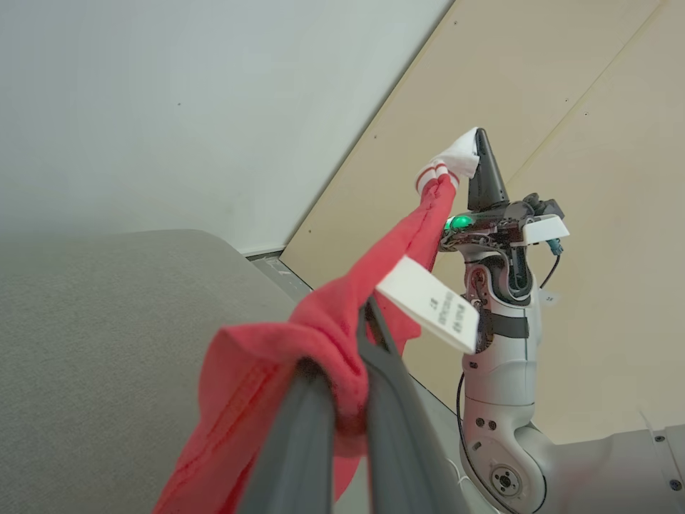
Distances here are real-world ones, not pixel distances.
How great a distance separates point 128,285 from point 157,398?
185 mm

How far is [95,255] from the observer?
496 mm

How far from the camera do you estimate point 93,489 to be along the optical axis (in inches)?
11.22

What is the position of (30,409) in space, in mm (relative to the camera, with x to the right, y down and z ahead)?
(-271, 133, 294)

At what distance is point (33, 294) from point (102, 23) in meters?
0.393

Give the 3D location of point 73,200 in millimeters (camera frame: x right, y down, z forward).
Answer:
(-494, -103, 626)

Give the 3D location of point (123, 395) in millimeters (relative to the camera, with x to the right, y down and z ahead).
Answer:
(-226, 143, 358)

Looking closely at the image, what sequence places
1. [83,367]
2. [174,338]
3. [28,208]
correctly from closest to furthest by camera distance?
[83,367] → [174,338] → [28,208]

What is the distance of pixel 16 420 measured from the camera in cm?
28.0

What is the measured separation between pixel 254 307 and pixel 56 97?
44.9cm

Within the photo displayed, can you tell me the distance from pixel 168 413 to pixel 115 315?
0.471 ft

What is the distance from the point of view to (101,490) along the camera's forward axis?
0.288 m

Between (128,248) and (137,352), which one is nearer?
(137,352)

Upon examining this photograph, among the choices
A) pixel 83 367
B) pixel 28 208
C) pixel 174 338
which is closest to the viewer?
pixel 83 367

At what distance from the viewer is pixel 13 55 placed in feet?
1.388

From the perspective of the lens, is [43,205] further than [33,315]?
Yes

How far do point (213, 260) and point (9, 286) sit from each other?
333mm

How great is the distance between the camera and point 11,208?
0.556 m

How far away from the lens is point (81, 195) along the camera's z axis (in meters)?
0.632

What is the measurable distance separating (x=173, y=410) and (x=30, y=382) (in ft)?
0.445

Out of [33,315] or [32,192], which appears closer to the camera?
[33,315]

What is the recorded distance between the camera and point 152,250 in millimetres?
585

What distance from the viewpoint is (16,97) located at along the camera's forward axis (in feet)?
1.506
